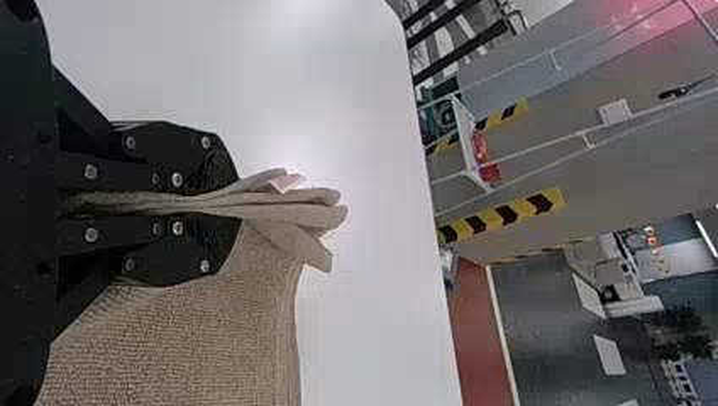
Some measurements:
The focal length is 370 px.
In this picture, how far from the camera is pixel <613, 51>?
Close to 1.97 metres.
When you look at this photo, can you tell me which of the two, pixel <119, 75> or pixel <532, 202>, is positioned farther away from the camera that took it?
pixel <532, 202>
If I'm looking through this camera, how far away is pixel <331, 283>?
Roughly 0.35 metres from the viewpoint.
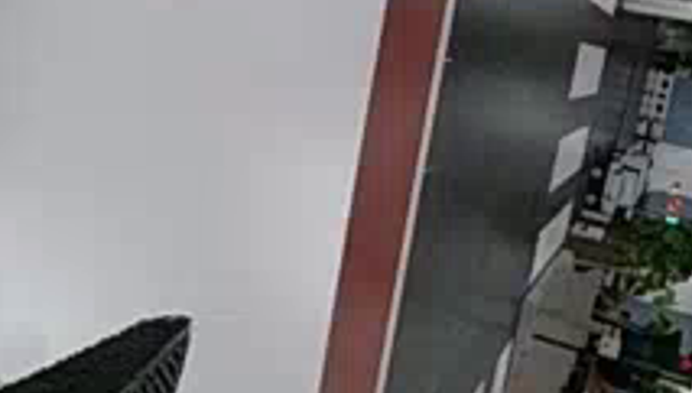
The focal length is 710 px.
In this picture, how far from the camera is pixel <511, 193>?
Close to 5.21 metres.
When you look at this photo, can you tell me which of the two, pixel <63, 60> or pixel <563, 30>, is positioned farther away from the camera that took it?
pixel <563, 30>
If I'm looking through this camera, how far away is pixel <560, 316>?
Roughly 7.79 metres from the viewpoint.
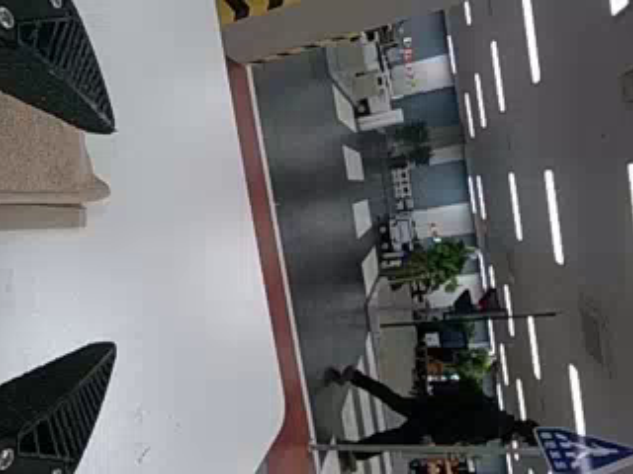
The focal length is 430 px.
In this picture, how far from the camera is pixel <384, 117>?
Close to 8.94 metres.
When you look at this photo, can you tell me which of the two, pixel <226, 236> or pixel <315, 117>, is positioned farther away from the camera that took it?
pixel <315, 117>
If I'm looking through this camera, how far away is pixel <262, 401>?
Roughly 0.59 metres from the viewpoint.
